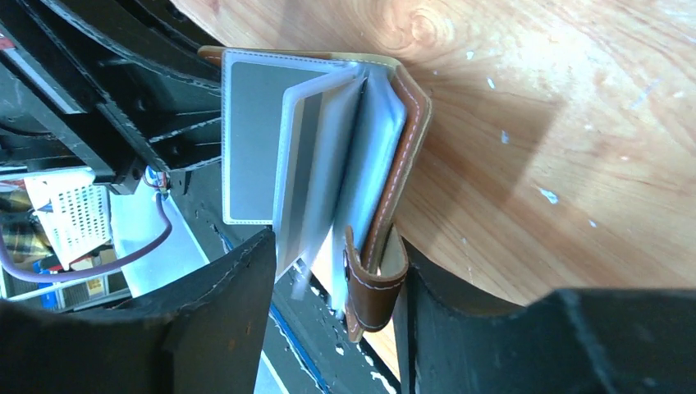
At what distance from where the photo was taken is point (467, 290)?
0.084m

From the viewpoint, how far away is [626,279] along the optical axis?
0.112 meters

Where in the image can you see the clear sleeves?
(361,156)

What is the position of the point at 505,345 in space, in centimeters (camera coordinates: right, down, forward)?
(2.1, 2.0, 4.6)

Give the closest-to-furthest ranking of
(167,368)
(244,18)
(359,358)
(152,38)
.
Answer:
(167,368), (152,38), (359,358), (244,18)

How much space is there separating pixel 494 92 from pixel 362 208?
0.066m

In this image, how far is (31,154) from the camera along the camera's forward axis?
1.051 ft

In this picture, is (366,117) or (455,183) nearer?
(366,117)

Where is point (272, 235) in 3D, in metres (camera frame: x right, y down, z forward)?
(-0.029, 0.016, 0.141)

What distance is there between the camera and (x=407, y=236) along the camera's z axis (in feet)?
0.578

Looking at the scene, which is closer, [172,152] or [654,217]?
[654,217]

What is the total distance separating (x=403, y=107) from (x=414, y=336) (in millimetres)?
67

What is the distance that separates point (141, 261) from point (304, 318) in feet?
1.711

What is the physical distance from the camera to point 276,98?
5.73 inches

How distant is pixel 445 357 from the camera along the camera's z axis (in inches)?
2.46

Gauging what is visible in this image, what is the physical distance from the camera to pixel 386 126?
11.0cm

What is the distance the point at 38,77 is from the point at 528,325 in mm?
167

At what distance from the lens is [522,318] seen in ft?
0.133
